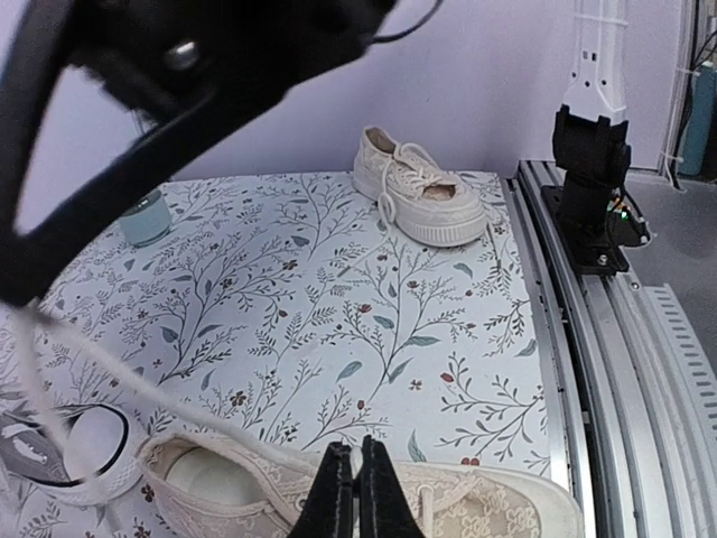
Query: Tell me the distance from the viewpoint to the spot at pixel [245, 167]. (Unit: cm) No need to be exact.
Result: about 72 centimeters
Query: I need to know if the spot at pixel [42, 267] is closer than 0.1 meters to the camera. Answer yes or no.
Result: yes
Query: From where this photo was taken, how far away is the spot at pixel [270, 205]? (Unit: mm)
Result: about 560 millimeters
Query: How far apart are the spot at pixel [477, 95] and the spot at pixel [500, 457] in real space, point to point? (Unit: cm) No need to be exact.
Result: about 54 centimeters
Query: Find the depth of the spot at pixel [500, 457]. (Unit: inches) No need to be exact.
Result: about 9 inches
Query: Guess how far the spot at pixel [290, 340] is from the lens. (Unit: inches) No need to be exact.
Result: about 13 inches
